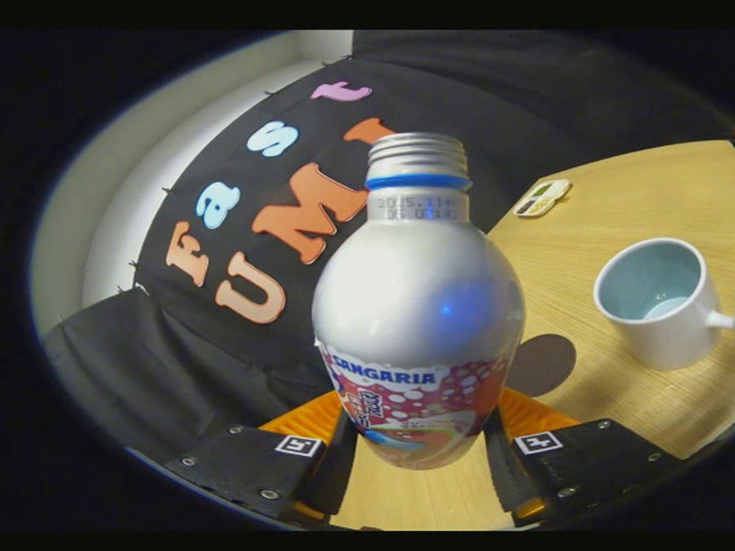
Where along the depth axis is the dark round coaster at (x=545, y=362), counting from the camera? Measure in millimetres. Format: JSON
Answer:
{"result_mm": 187}
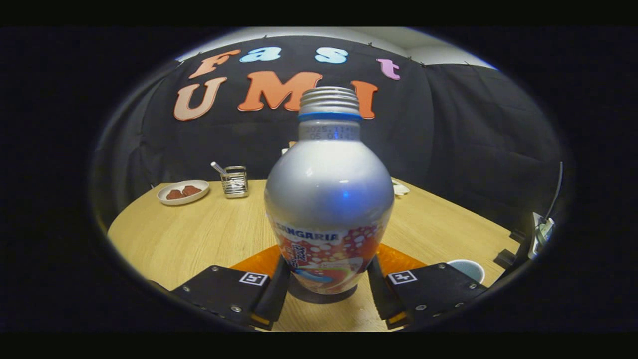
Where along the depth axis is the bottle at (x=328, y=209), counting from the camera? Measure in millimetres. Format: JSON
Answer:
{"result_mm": 66}
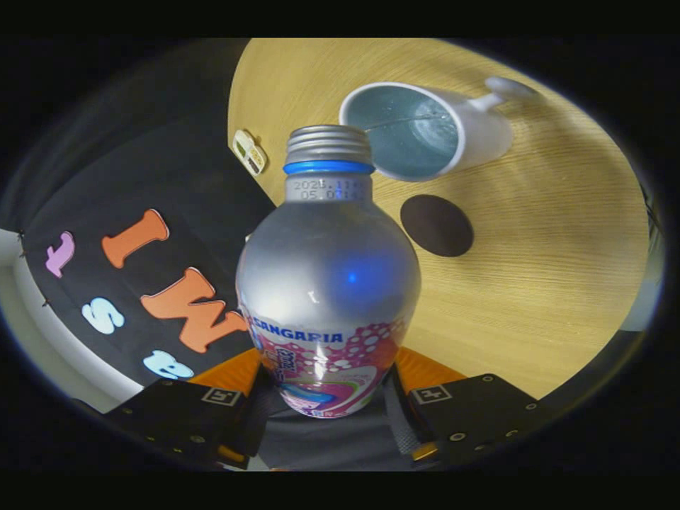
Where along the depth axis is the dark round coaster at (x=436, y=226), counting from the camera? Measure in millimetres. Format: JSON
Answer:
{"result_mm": 228}
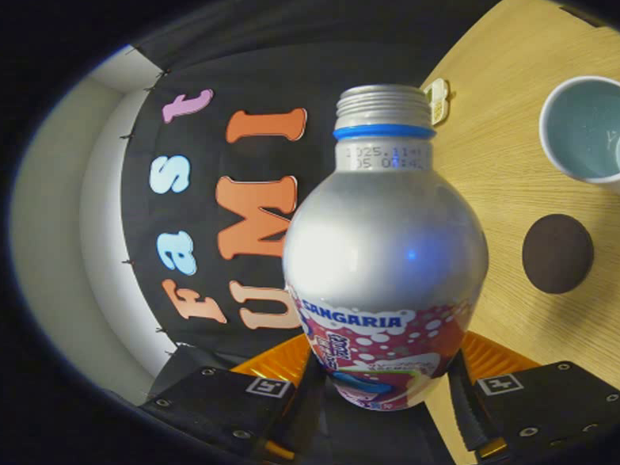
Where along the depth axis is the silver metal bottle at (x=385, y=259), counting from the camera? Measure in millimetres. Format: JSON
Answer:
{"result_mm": 63}
